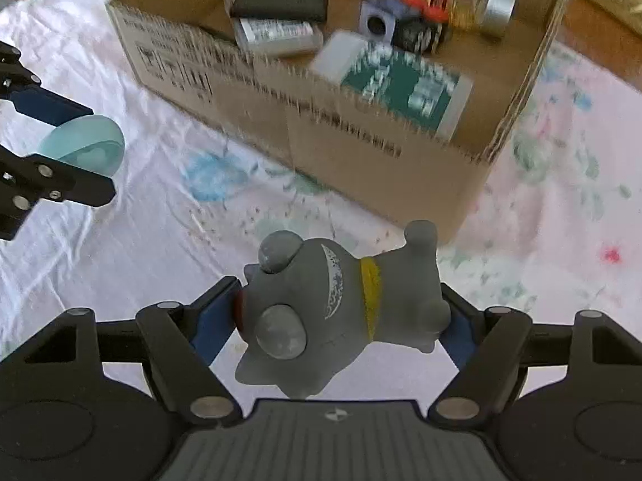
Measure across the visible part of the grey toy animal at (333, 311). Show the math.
Physical size ≈ 6.0 cm
Edges: (238, 318), (446, 303)
Apparent size = √((446 − 238)² + (318 − 303)²) = 209 px
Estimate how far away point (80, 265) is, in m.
0.209
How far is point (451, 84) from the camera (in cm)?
20.5
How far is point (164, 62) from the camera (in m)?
0.232
